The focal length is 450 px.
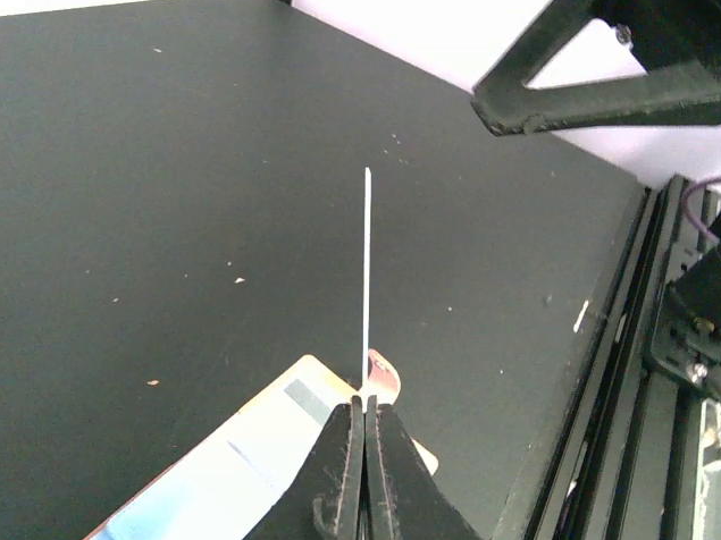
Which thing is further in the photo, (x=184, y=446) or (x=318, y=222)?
(x=318, y=222)

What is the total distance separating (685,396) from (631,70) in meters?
0.459

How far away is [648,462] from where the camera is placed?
28.8cm

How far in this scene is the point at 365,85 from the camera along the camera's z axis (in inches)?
23.34

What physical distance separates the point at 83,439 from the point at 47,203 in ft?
0.632

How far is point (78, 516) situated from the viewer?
0.201 meters

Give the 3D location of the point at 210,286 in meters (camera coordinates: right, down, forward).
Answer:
(-0.103, 0.011, 0.308)

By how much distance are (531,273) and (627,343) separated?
9.4cm

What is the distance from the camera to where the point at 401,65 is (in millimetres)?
668

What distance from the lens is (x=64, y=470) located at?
0.213 m

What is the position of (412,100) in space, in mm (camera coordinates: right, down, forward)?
(69, -224, 591)

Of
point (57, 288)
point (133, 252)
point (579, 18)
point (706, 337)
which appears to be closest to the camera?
point (579, 18)

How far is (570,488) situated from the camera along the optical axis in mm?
273

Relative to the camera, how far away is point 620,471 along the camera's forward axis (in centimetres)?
28.1

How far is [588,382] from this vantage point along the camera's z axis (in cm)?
32.9

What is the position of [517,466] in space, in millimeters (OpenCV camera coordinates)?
(95, 119, 266)

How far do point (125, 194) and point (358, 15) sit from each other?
23.31 inches

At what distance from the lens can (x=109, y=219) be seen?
1.083 feet

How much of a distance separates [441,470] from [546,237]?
0.275 m

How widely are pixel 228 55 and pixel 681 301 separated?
0.571 meters

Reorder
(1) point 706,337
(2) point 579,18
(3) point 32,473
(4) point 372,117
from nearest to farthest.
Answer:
1. (2) point 579,18
2. (3) point 32,473
3. (1) point 706,337
4. (4) point 372,117

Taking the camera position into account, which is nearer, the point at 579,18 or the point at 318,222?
the point at 579,18

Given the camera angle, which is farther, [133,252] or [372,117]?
[372,117]
